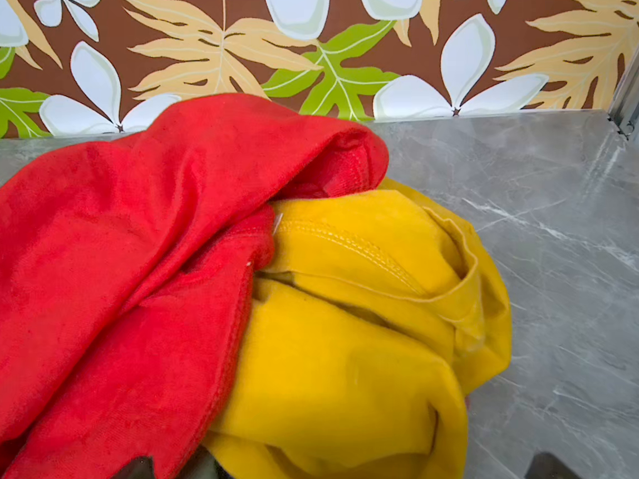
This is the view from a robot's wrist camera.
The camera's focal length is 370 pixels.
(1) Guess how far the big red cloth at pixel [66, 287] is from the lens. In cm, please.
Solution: 16.7
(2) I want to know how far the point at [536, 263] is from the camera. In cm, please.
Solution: 32.8
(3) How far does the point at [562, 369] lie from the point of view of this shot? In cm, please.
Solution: 26.2
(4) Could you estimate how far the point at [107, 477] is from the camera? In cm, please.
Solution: 13.6
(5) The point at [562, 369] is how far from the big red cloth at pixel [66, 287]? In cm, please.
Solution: 31.2
